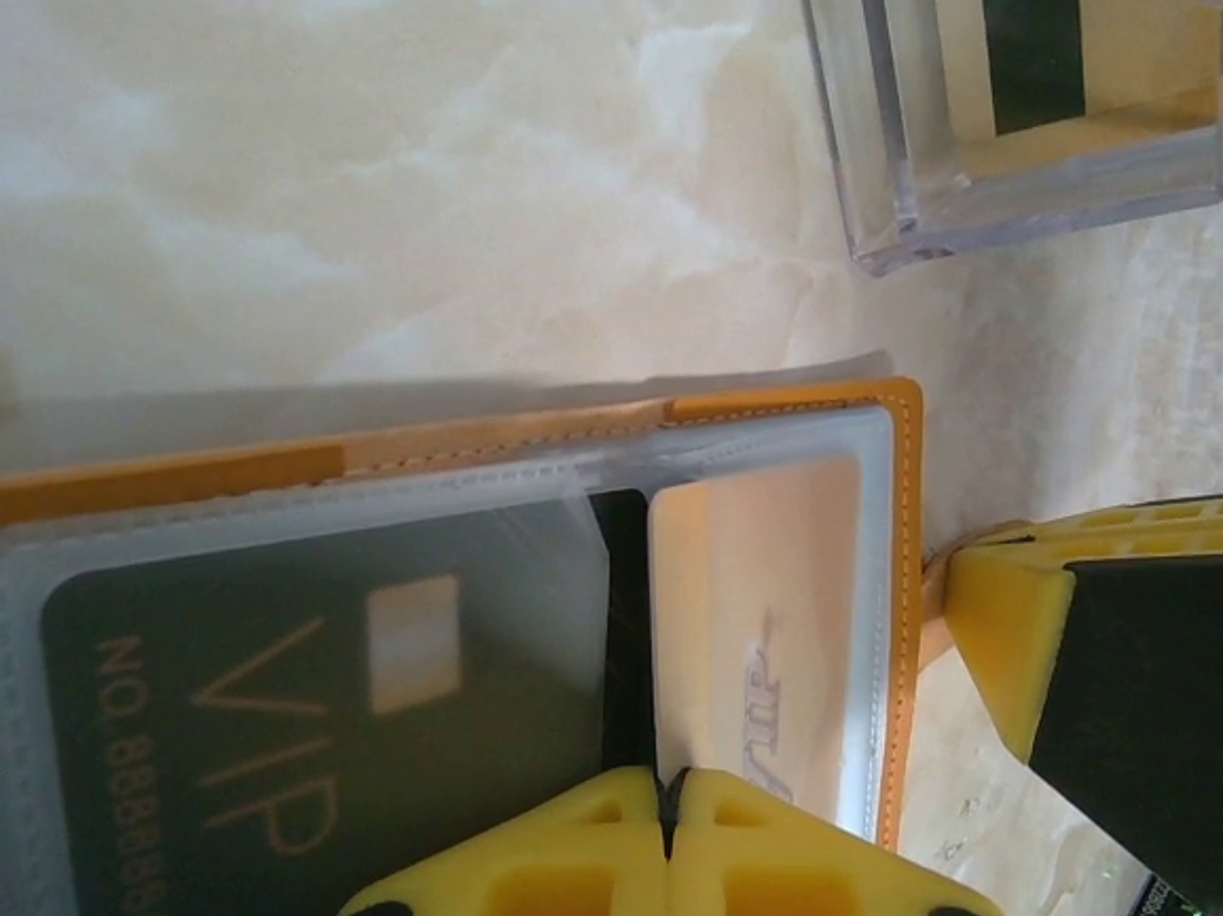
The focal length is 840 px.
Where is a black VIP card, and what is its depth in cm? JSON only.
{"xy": [288, 718], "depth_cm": 7.0}
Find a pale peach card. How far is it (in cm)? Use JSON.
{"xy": [750, 548], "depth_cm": 11.6}
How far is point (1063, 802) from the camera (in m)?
0.25
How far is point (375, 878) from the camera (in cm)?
7.8
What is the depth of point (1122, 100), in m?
0.12
